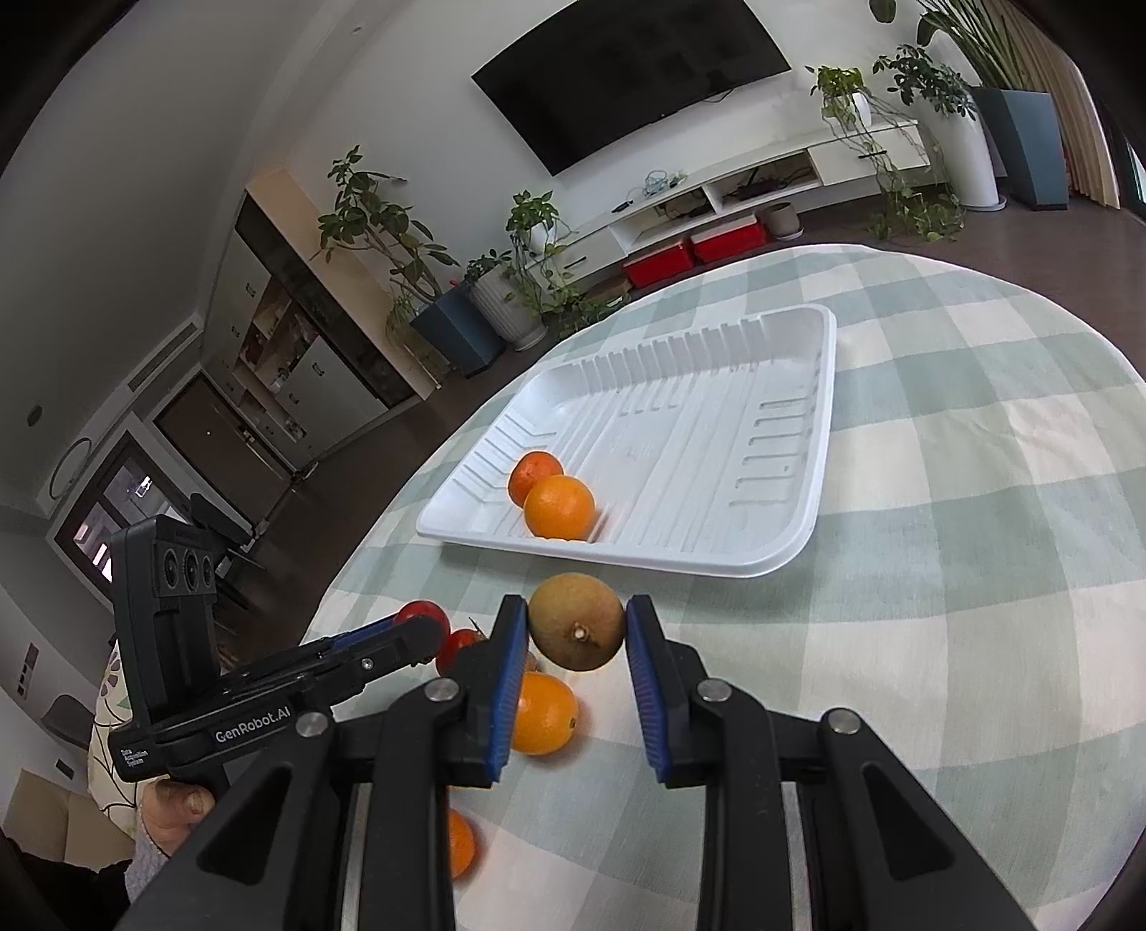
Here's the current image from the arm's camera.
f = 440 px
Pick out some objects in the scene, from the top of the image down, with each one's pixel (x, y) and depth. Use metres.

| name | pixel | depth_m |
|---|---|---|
| white TV stand | [823, 157] | 1.123 |
| green potted plant | [362, 218] | 1.877 |
| red box | [733, 238] | 1.664 |
| red box | [677, 258] | 1.865 |
| white planter | [494, 295] | 2.188 |
| blue planter | [452, 324] | 2.360 |
| white plastic tray | [698, 451] | 0.242 |
| orange fruit | [536, 465] | 0.271 |
| orange fruit | [560, 506] | 0.227 |
| orange fruit | [546, 715] | 0.152 |
| orange fruit | [462, 838] | 0.139 |

